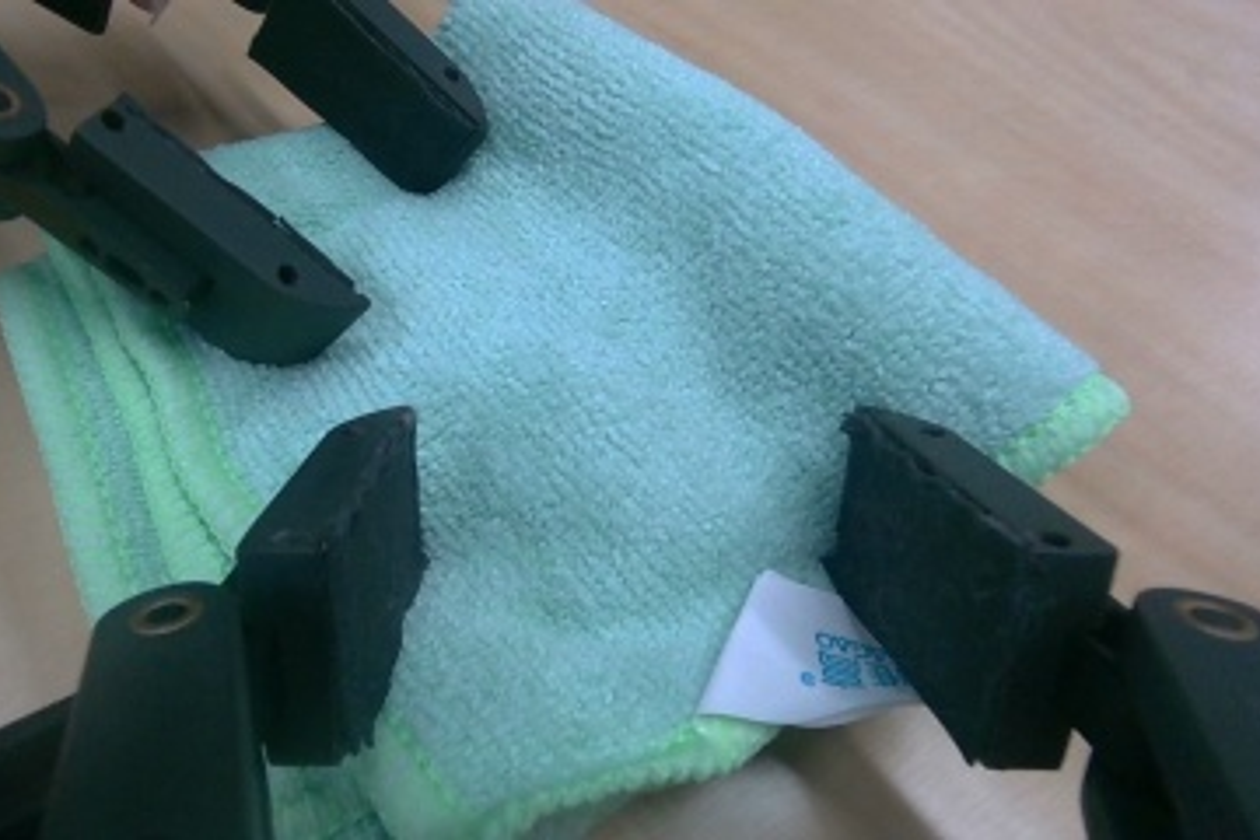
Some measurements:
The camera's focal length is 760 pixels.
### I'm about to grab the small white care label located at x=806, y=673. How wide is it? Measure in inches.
0.8 inches

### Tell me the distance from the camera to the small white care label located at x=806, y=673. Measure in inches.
3.2 inches

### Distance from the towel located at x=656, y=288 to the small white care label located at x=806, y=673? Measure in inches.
2.2 inches

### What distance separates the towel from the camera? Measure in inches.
4.3 inches

